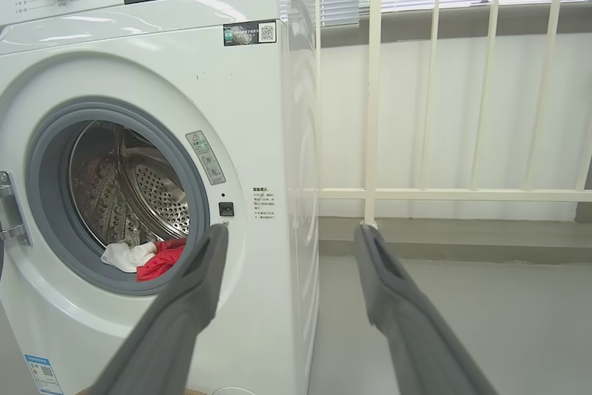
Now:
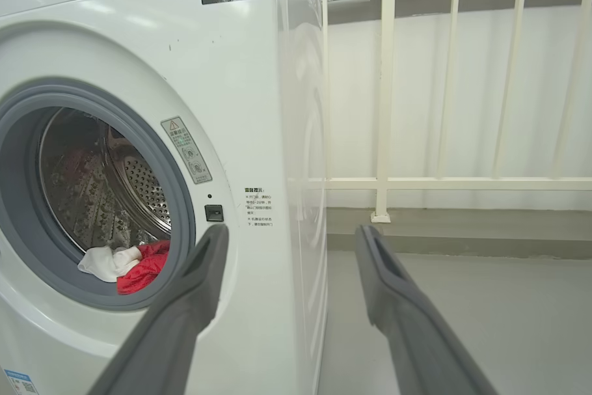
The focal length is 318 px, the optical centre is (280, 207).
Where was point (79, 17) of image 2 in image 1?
[124, 51]
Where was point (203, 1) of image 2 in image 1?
[225, 43]
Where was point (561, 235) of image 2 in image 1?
[534, 241]
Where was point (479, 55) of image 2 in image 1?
[457, 78]
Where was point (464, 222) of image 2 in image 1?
[445, 230]
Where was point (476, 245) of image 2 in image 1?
[456, 251]
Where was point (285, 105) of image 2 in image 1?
[286, 123]
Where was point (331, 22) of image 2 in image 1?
[323, 46]
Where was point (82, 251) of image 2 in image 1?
[103, 246]
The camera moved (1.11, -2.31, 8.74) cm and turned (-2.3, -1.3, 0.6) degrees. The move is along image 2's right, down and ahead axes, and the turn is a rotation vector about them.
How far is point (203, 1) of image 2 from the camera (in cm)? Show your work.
Same point in image 1: (225, 43)
Lens distortion: small
Corrected for the turn = (225, 43) rotated by (2.3, 1.3, -0.6) degrees = (229, 28)
Shift in y = 28 - 1 = 27 px
Pixels from centre = 28 - 207 = -179 px
Depth = (focal length * move down - pixels from centre * move ahead) / shift = (318 * (-2.31) - (-179) * 8.74) / 27 = (-734.58 - (-1564.46)) / 27 = 829.88 / 27 = 30.7 cm
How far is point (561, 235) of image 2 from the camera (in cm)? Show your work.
Same point in image 1: (534, 241)
Lens distortion: too large to triangulate
Depth ~ 107.2 cm
